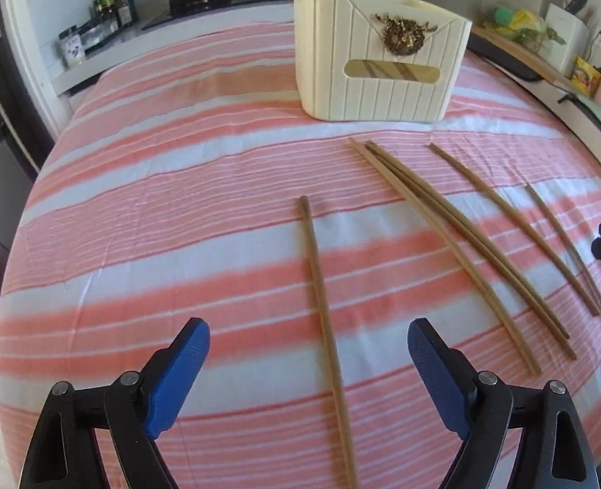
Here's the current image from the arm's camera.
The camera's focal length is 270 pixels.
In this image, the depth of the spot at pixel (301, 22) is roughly 0.18 m.
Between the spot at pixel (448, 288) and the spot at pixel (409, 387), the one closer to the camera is the spot at pixel (409, 387).
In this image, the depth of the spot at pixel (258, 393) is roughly 0.13 m.
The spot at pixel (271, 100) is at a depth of 0.27 m.
